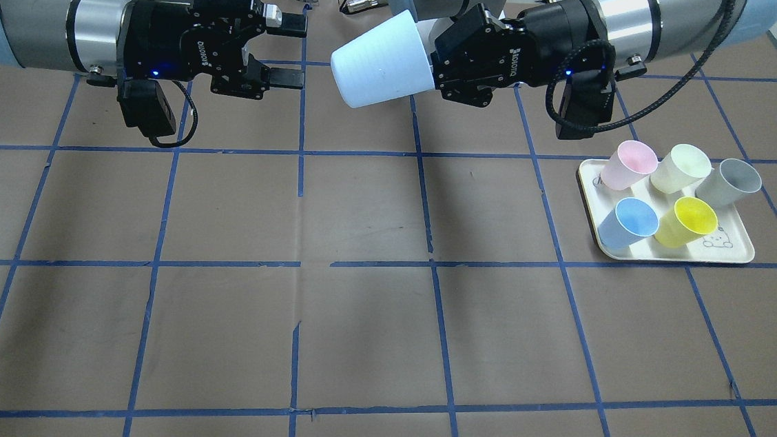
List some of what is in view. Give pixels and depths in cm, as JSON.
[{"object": "cream plastic tray", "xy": [641, 220], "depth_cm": 87.0}, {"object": "grey plastic cup", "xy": [724, 185], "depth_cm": 89.8}, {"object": "pale green plastic cup", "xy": [685, 164], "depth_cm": 94.0}, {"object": "yellow plastic cup", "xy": [689, 219], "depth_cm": 88.3}, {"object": "pink plastic cup", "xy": [632, 161], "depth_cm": 94.1}]
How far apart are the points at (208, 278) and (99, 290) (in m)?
0.18
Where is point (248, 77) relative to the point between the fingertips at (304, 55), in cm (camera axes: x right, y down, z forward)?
-6.2, 1.8, 1.9
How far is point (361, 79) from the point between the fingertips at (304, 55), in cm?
8.6
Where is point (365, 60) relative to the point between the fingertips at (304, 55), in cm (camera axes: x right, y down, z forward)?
6.0, 2.1, -5.8
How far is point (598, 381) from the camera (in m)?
0.77
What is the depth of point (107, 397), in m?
0.73
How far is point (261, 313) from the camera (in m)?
0.80
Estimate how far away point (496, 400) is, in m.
0.75
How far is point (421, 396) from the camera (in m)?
0.75
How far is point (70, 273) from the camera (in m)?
0.83
